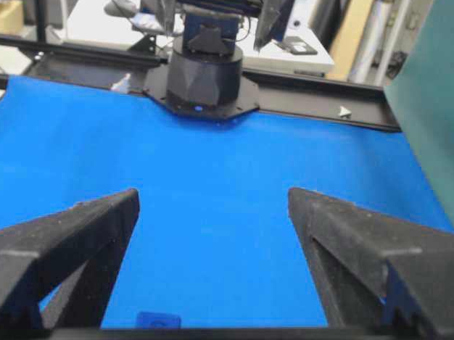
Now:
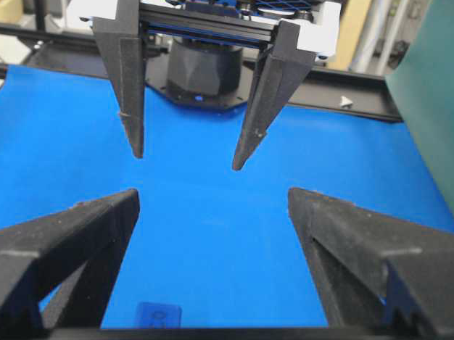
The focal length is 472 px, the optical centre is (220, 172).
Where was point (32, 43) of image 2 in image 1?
[33, 54]
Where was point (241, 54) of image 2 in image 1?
[240, 64]
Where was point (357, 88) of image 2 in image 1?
[356, 98]
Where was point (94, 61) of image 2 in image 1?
[95, 72]
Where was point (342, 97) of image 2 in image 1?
[341, 107]
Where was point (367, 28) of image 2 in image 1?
[365, 39]
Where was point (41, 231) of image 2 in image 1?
on the gripper
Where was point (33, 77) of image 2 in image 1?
[34, 88]
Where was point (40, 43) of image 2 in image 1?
[41, 54]
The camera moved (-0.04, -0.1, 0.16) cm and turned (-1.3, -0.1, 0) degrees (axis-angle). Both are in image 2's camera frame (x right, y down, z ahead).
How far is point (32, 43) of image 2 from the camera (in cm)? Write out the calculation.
Match in image 1: (33, 54)
Lens distortion: small
Without the rotation = (33, 54) rotated by (1.3, 0.1, 0) degrees = (33, 43)
Disparity in x = 33 - 32 = 1 px, too small to triangulate
Depth by eye ≈ 87.4 cm
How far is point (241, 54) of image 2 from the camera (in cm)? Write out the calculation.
Match in image 1: (240, 64)
Lens distortion: small
Without the rotation = (240, 64) rotated by (1.3, 0.1, 0) degrees = (241, 53)
Disparity in y = 53 - 54 = -1 px, too small to triangulate
Depth by eye ≈ 75.8 cm
